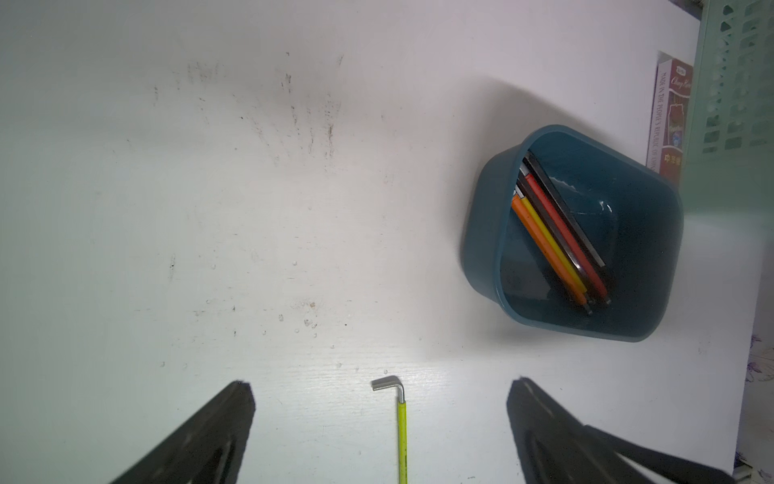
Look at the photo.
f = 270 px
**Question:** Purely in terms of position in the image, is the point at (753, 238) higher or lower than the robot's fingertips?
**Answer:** higher

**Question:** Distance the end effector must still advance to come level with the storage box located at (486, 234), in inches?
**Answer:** 6.1in

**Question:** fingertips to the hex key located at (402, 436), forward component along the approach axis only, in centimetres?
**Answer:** 9.7cm

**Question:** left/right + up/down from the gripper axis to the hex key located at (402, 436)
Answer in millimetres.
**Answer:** right 20mm, then down 202mm

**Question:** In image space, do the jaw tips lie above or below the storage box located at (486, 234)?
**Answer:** below

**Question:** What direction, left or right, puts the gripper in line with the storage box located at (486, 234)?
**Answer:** right

